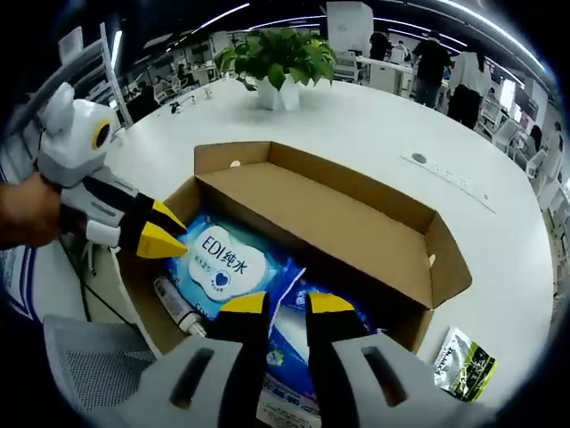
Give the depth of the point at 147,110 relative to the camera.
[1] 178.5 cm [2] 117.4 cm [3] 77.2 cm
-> 1
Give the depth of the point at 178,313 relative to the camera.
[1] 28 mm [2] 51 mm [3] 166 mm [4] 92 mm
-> 3
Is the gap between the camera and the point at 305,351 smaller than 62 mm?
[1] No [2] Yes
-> 1
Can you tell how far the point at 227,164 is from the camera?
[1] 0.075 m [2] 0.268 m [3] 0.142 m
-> 2
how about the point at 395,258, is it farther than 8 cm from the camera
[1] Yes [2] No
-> 1
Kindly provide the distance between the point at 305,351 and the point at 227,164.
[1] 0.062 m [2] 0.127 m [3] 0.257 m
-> 3
